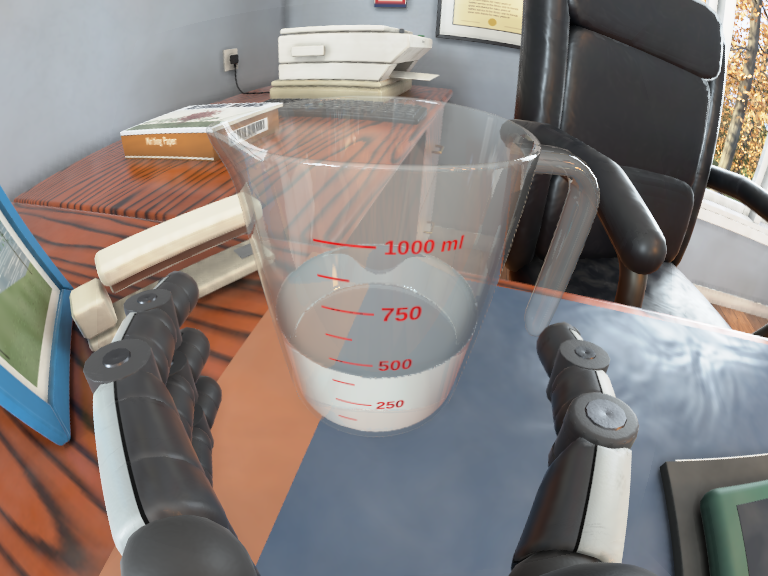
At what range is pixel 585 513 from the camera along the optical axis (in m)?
0.06

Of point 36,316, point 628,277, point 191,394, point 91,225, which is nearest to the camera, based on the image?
point 191,394

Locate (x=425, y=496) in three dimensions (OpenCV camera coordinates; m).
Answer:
(0.020, 0.100, 0.156)

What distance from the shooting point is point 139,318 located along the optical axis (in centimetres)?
8.2

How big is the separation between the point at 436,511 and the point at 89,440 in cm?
20.1

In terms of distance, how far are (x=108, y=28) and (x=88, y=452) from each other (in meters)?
1.00

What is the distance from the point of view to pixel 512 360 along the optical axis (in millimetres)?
227

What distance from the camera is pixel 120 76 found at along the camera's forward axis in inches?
26.53

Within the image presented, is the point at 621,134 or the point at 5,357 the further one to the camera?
the point at 621,134

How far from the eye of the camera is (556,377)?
11.0 centimetres

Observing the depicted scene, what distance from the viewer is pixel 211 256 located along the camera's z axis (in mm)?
287

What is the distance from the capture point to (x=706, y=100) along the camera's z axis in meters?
0.55

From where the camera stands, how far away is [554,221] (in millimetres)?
670

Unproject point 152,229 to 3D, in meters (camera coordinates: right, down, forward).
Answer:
(-0.169, -0.043, 0.229)

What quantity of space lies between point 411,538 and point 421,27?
5.277 ft

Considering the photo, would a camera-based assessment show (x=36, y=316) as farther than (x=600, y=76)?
No

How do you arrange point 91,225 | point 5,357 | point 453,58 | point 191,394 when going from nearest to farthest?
point 191,394
point 5,357
point 91,225
point 453,58

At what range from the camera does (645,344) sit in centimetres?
23.8

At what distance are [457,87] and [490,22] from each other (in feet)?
1.05

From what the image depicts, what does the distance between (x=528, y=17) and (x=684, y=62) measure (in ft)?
1.29

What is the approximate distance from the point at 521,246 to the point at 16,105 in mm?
1136

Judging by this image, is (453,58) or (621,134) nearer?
(621,134)

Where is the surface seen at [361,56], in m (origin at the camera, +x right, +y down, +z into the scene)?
(-0.058, -0.600, 0.819)
